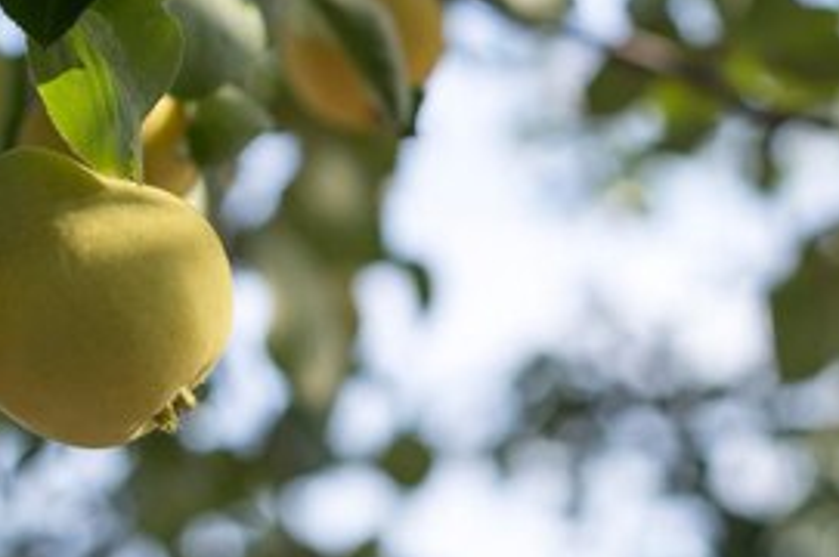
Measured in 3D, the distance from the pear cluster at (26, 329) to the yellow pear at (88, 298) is 0.6 inches.
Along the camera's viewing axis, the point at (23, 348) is 32.0 inches out.
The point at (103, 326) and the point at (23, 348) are 0.7 inches apart.
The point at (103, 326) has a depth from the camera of 31.9 inches.
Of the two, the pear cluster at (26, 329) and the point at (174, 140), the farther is the point at (174, 140).
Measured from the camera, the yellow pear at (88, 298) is 31.9 inches away.
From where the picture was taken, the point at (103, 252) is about 32.2 inches away.
